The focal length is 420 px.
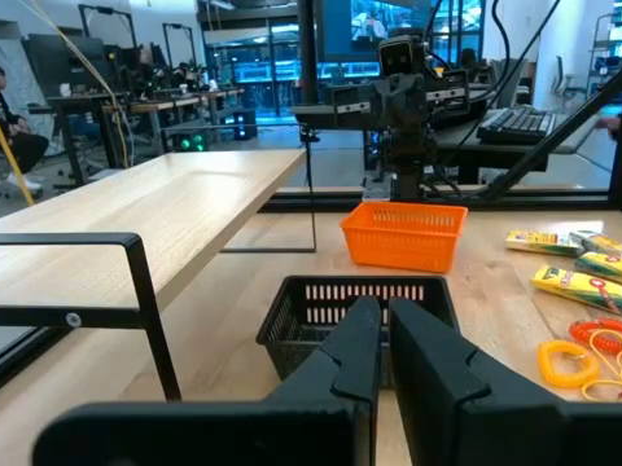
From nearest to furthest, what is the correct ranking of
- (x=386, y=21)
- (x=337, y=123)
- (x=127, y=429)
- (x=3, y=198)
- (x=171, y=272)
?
(x=127, y=429), (x=171, y=272), (x=337, y=123), (x=386, y=21), (x=3, y=198)

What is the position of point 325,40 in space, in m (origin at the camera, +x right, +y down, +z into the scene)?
(0.042, -0.517, 1.129)

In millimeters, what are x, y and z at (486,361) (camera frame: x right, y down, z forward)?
(29, 21, 67)

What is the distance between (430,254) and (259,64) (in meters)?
3.890

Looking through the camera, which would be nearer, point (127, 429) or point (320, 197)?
point (127, 429)

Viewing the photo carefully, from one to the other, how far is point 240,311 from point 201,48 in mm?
4173

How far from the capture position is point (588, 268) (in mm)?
488

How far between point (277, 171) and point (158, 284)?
253 millimetres

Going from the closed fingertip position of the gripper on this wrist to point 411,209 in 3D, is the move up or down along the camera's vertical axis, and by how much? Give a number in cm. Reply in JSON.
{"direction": "up", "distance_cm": 5.6}

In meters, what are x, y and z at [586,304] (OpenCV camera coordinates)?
(0.296, 0.077, 0.427)

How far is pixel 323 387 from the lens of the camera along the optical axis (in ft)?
0.200

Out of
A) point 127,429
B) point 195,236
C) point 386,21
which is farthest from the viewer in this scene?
point 386,21

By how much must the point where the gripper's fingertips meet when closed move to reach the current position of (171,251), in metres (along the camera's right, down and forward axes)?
(-0.103, -0.009, 0.157)

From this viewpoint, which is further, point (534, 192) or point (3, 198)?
point (3, 198)

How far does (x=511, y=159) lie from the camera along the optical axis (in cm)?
92.1

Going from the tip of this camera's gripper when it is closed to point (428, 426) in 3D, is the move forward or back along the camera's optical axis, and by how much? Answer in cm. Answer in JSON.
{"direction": "back", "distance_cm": 3.7}

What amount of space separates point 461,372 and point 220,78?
437.3 centimetres

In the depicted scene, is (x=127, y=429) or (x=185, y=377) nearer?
(x=127, y=429)

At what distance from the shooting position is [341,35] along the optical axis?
3.761 feet

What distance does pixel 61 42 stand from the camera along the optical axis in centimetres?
348.8

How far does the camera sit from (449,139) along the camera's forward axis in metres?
1.039

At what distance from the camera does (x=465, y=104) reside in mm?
546

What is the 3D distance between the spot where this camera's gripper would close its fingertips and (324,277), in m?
0.312

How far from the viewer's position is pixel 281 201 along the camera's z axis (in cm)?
81.7

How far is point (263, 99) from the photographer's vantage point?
13.298ft

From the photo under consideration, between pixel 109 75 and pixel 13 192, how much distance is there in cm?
121.5
